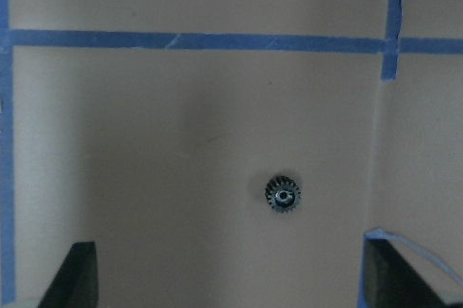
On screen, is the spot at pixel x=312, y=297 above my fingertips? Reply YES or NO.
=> NO.
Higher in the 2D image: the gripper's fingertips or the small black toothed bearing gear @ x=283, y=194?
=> The small black toothed bearing gear @ x=283, y=194.
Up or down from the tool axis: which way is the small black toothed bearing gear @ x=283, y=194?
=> Down.
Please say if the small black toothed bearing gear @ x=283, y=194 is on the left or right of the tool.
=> Right.
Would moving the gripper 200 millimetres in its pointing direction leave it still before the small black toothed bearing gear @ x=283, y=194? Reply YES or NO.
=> NO.
